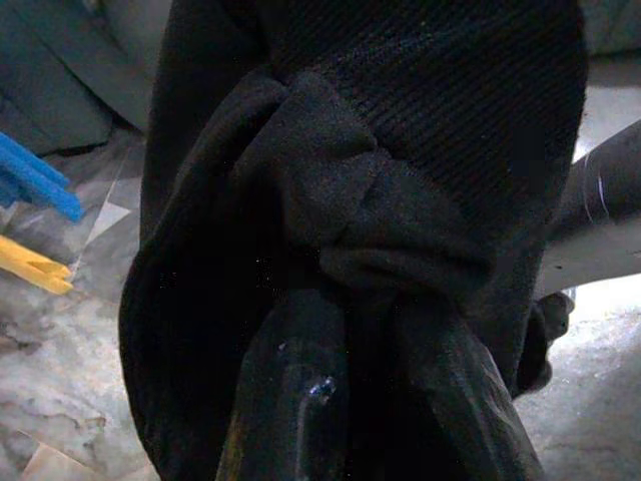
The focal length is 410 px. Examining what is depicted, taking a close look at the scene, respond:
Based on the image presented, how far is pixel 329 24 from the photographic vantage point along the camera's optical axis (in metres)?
0.069

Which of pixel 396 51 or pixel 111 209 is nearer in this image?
pixel 396 51

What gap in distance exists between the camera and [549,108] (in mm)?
69

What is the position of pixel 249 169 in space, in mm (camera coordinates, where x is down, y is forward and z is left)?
(-13, 74, 13)

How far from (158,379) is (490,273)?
0.251ft

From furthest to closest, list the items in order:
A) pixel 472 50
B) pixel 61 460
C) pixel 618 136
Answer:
pixel 61 460, pixel 618 136, pixel 472 50

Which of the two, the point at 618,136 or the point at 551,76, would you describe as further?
the point at 618,136

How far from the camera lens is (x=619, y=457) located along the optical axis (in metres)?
0.623

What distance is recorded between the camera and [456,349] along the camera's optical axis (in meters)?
0.061

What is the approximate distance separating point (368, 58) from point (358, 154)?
0.054ft

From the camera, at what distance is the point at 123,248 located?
1.031 m

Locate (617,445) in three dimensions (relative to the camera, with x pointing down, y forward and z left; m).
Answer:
(0.318, 0.630, -0.461)

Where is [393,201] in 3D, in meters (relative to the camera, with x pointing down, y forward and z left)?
(-0.006, 0.066, -0.011)

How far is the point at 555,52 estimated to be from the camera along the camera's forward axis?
0.065 m

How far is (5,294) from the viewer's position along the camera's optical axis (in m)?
1.038

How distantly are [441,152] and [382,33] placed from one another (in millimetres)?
22

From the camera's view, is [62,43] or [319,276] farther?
[62,43]

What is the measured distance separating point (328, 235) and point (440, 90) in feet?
0.099

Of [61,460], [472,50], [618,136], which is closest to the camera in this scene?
[472,50]

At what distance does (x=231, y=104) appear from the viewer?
0.077 metres

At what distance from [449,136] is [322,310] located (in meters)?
0.036

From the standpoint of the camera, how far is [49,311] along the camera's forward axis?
986mm

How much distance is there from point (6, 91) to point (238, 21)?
47.89 inches
